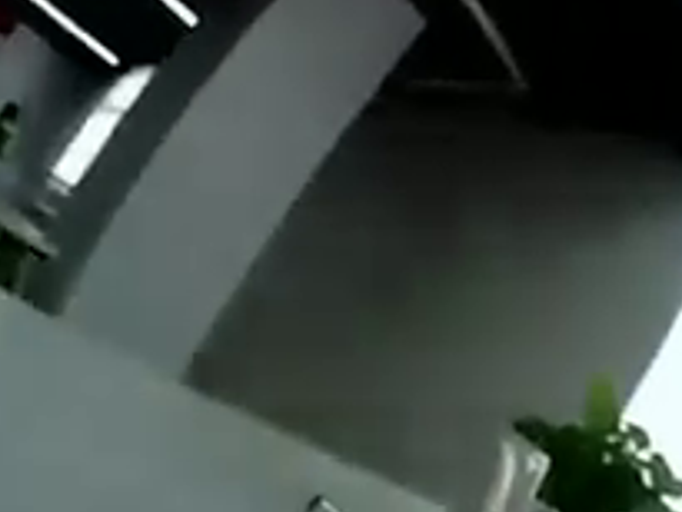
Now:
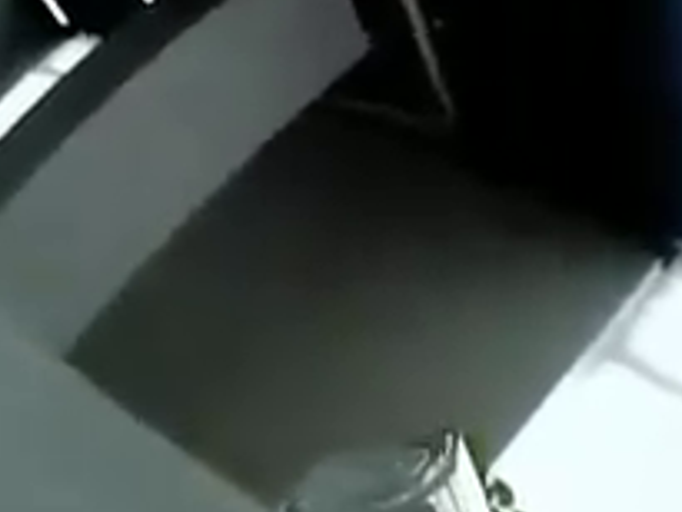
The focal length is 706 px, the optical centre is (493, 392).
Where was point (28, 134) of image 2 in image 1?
[103, 174]
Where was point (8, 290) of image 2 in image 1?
[114, 326]
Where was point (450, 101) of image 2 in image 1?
[516, 60]
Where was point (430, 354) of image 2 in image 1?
[545, 311]
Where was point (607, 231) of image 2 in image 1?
out of view
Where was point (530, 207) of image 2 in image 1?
[616, 150]
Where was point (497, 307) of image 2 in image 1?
[602, 254]
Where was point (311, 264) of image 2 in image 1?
[411, 243]
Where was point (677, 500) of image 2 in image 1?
out of view
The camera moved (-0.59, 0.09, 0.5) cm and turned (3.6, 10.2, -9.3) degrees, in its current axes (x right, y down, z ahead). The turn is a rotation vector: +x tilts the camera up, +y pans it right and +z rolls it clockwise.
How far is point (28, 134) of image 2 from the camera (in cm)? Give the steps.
In image 1: (103, 174)
Lens distortion: too large to triangulate
Depth by eye ≈ 228.9 cm
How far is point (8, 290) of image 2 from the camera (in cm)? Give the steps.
In image 1: (114, 326)
Lens distortion: too large to triangulate
Depth by eye ≈ 226.7 cm
